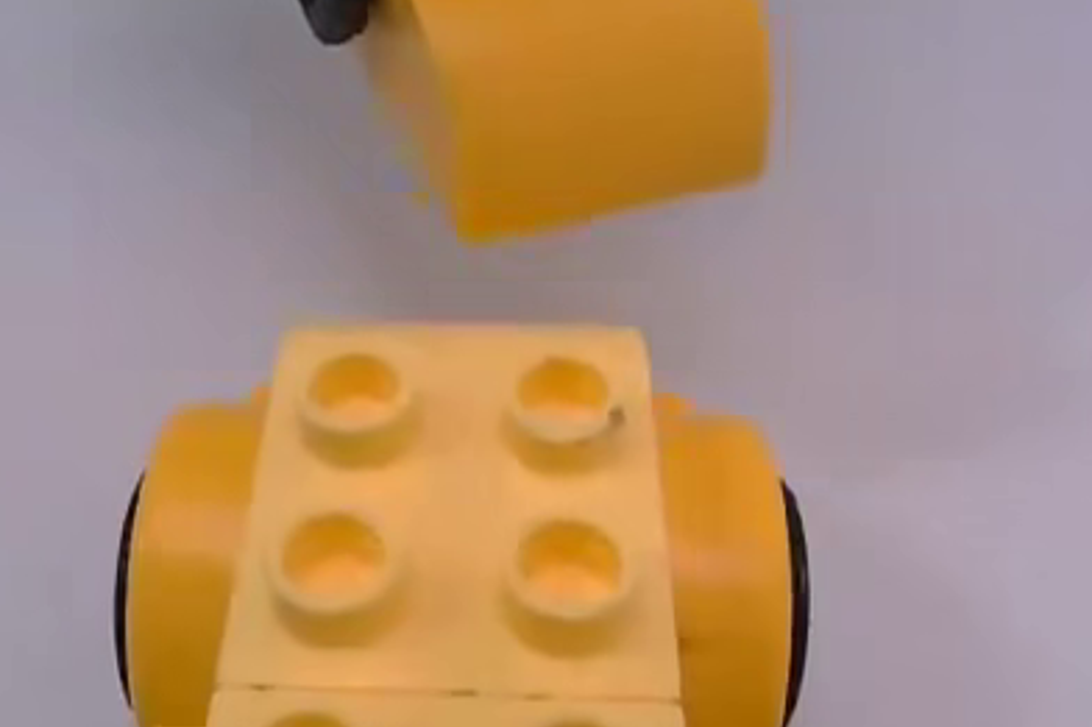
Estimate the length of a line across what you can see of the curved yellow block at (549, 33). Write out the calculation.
Physical size ≈ 3.9 cm
Endpoints: (365, 42), (760, 23)
Apparent size = √((760 − 365)² + (42 − 23)²) = 395 px
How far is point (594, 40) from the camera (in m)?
0.098
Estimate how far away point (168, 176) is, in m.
0.177
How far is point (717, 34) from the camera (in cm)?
10.0
